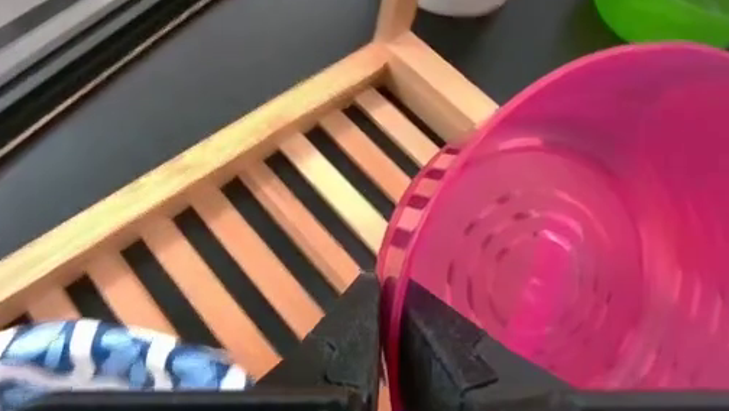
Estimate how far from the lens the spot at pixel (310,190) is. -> I'd estimate 23.8 centimeters.
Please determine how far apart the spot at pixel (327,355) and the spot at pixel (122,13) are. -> Approximately 26.5 centimeters.
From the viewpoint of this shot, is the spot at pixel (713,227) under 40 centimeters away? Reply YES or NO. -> YES
